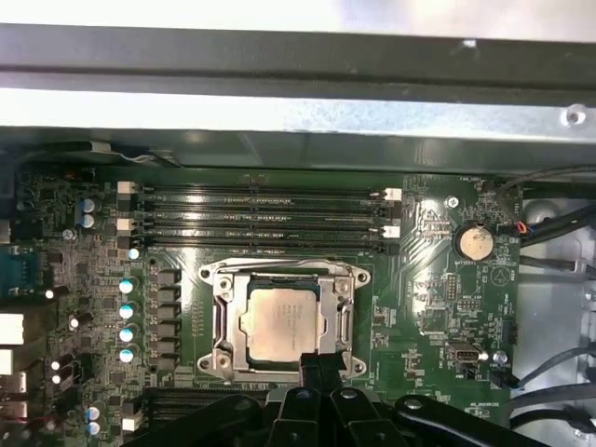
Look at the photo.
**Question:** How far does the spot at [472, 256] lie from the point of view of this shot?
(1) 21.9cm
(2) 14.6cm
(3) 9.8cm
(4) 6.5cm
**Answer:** 1

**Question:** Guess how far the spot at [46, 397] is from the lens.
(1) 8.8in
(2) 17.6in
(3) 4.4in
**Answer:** 1

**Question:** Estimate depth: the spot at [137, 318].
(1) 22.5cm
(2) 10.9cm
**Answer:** 1

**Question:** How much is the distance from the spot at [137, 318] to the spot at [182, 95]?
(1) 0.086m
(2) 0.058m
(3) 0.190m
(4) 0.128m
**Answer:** 3

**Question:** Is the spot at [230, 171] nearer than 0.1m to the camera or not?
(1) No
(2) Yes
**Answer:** 1

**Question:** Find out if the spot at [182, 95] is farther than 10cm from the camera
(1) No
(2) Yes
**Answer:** 1

